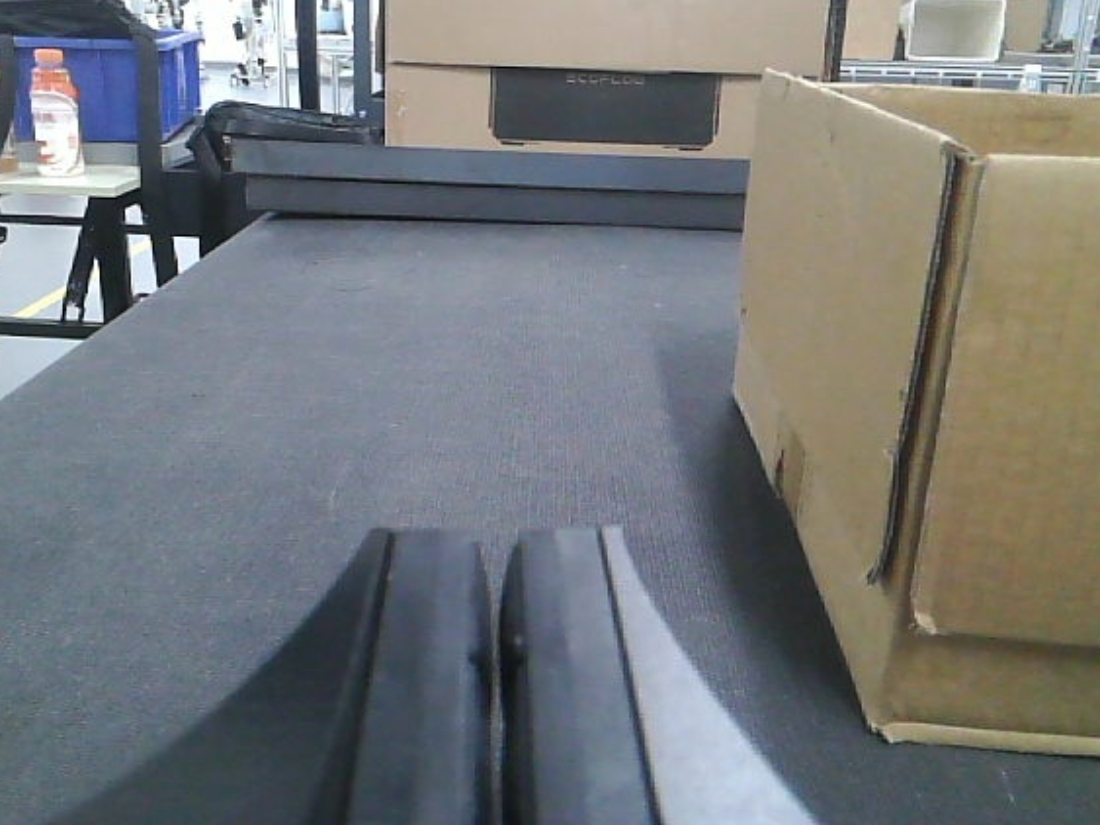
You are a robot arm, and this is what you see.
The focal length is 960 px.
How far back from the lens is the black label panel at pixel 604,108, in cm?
The range from the camera to the black label panel at pixel 604,108 is 99.7 centimetres.

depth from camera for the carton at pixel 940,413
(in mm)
Looking through the camera, the carton at pixel 940,413 is about 278 millimetres away.

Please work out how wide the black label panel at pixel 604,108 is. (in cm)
The physical width of the black label panel at pixel 604,108 comes out to 7.1 centimetres.

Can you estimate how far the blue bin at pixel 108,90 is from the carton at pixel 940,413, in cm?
Straight-line distance, the carton at pixel 940,413 to the blue bin at pixel 108,90: 133.8 centimetres.

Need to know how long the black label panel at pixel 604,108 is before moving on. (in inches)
The physical length of the black label panel at pixel 604,108 comes to roughly 9.1 inches.

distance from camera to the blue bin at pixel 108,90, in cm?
The distance from the camera to the blue bin at pixel 108,90 is 138.8 centimetres.

